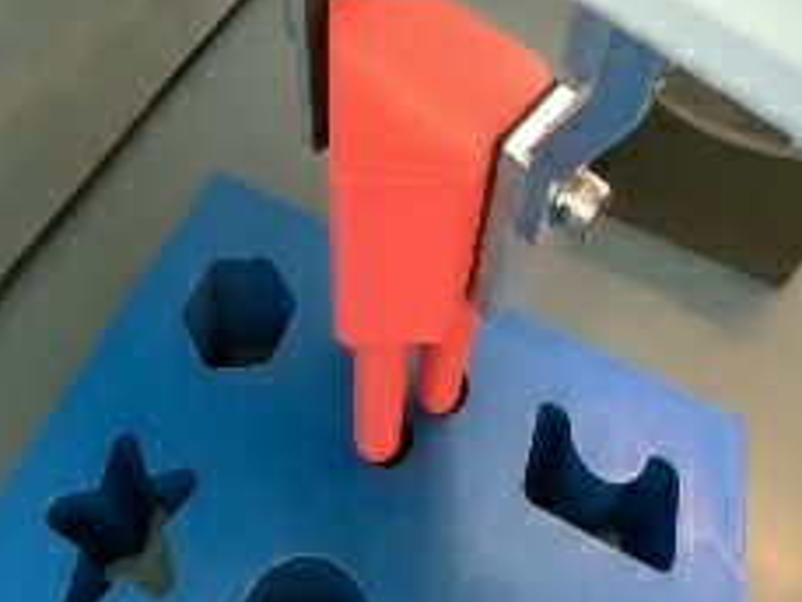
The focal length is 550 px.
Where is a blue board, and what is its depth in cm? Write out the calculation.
Position in the image: (555, 561)
Edges: (19, 463), (740, 463)
Span in the image = 740 − 19 = 721 px
Actual span ≈ 24.6 cm
Distance from the camera = focal length × actual span / span in the image = 550 × 24.6 / 721 = 18.8 cm
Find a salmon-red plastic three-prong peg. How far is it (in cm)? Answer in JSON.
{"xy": [425, 92], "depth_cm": 12.1}
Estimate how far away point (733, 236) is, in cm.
29.0
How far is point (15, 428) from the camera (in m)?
0.238
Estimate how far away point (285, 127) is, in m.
0.338
